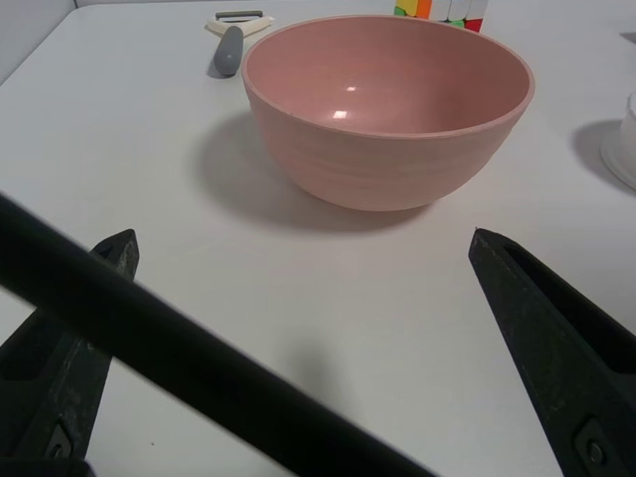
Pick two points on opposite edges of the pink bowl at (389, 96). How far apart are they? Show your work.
True size ≈ 12.2 cm
Edges: (253, 113), (521, 113)
Apparent size = 521 - 253 = 268 px
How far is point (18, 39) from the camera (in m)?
0.439
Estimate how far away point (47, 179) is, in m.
0.302
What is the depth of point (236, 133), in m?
0.335
